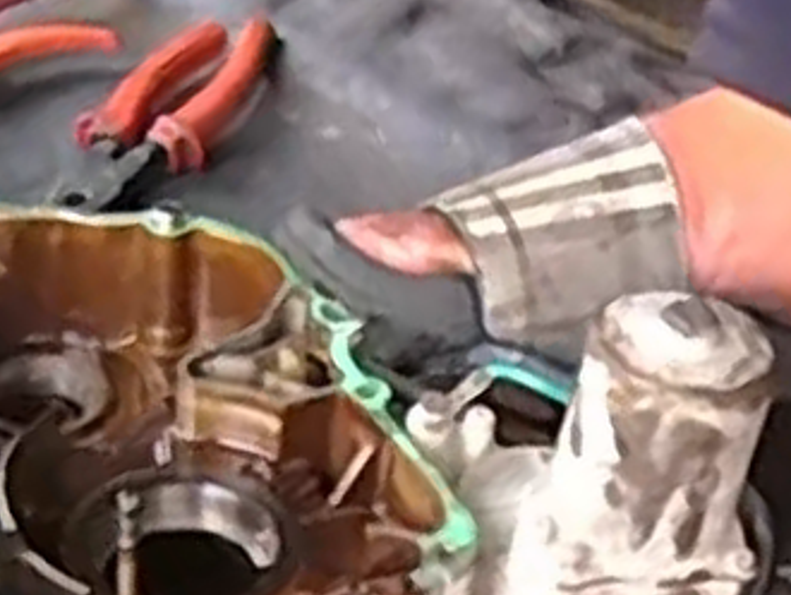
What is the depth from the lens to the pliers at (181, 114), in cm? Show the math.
Edge pixels: (266, 17), (73, 210)
Real size parallel to the image plane ~ 12.2 cm
Apparent size = sqrt((266 - 73)**2 + (210 - 17)**2) = 273 px
Focal length ~ 1540 px
Distance = focal length * real size / apparent size = 1540 * 12.2 / 273 = 68.8 cm
